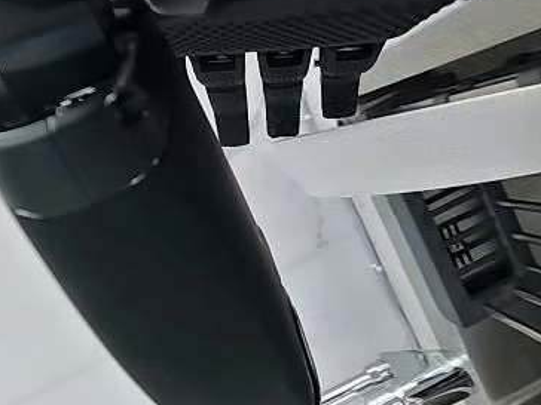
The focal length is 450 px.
how far away is point x=510, y=382 from the camera in this shot
A. 210 mm
B. 427 mm

B

How far apart, point to point, are point x=177, y=156 and point x=448, y=257?
A. 366 mm
B. 182 mm

A

Camera distance of point x=488, y=165?
A. 123 mm
B. 74 mm
C. 340 mm
D. 205 mm

D

Compute the depth of point x=428, y=147 in camera coordinates.
A. 205 mm
B. 314 mm

A

hey which is further back, point x=448, y=257 or point x=283, y=37
A. point x=283, y=37
B. point x=448, y=257

B

Need depth of point x=192, y=21 from the camera.
A. 32 mm
B. 23 mm
C. 46 mm
D. 65 mm

D

How far is point x=488, y=165 away from point x=428, y=147?
A. 78 mm
B. 45 mm
C. 26 mm

C

what is distance between point x=192, y=21 and point x=283, y=37

23 mm

